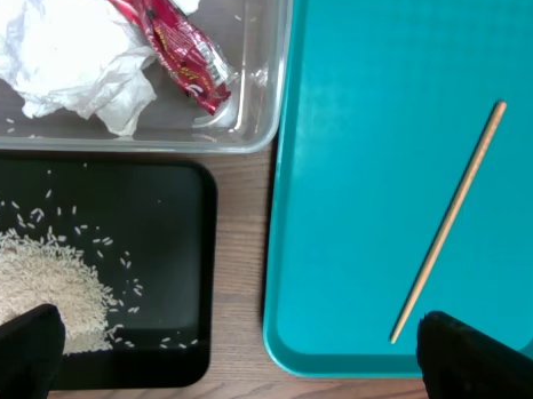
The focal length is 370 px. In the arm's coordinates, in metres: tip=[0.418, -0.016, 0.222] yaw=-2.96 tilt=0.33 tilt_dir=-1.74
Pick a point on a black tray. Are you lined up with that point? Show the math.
Black tray: pixel (148, 199)
Going straight down, the gripper lands at: (210, 196)
Error right in the picture ≈ -0.051 m
Error up in the picture ≈ -0.003 m
Picture right, in the arm's axes = (cos(yaw), sin(yaw)) = (cos(-2.96), sin(-2.96)) = (-0.984, -0.181)
Picture up, in the arm's axes = (-sin(yaw), cos(yaw)) = (0.181, -0.984)
Move = error right · picture right + error up · picture up = -0.051 · (-0.984, -0.181) + (-0.003) · (0.181, -0.984) = (0.050, 0.012) m
New position = tip + move = (0.418, -0.016) + (0.050, 0.012) = (0.468, -0.004) m
Length of the move = √(0.050² + 0.012²) = 0.051 m
Lined up (within 0.02 m)? 0.051 ≥ 0.02, so no
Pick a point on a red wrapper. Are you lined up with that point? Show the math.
Red wrapper: pixel (193, 62)
Going straight down, the gripper lands at: (210, 196)
Error right in the picture ≈ -0.013 m
Error up in the picture ≈ 0.103 m
Picture right, in the arm's axes = (cos(yaw), sin(yaw)) = (cos(-2.96), sin(-2.96)) = (-0.984, -0.181)
Picture up, in the arm's axes = (-sin(yaw), cos(yaw)) = (0.181, -0.984)
Move = error right · picture right + error up · picture up = -0.013 · (-0.984, -0.181) + 0.103 · (0.181, -0.984) = (0.031, -0.099) m
New position = tip + move = (0.418, -0.016) + (0.031, -0.099) = (0.449, -0.115) m
Length of the move = √(0.031² + (-0.099)²) = 0.104 m
Lined up (within 0.02 m)? 0.104 ≥ 0.02, so no
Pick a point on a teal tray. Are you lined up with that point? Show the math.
Teal tray: pixel (410, 55)
Going straight down, the gripper lands at: (210, 196)
Error right in the picture ≈ 0.169 m
Error up in the picture ≈ 0.122 m
Picture right, in the arm's axes = (cos(yaw), sin(yaw)) = (cos(-2.96), sin(-2.96)) = (-0.984, -0.181)
Picture up, in the arm's axes = (-sin(yaw), cos(yaw)) = (0.181, -0.984)
Move = error right · picture right + error up · picture up = 0.169 · (-0.984, -0.181) + 0.122 · (0.181, -0.984) = (-0.144, -0.151) m
New position = tip + move = (0.418, -0.016) + (-0.144, -0.151) = (0.274, -0.167) m
Length of the move = √((-0.144)² + (-0.151)²) = 0.209 m
Lined up (within 0.02 m)? 0.209 ≥ 0.02, so no
